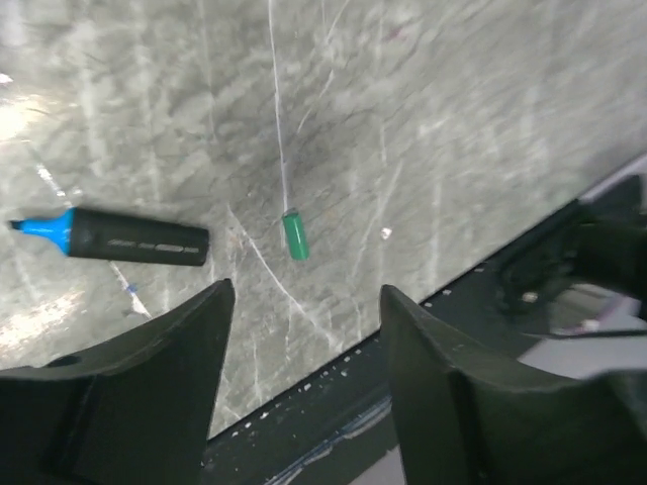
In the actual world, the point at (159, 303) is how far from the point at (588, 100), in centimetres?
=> Roughly 39.7 centimetres.
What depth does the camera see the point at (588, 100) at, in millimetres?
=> About 354 millimetres from the camera.
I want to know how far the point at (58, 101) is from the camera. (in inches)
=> I'd estimate 8.0 inches.
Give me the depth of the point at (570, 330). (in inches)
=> About 16.2 inches.
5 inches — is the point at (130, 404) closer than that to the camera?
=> yes
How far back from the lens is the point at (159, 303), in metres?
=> That's 0.250 metres.
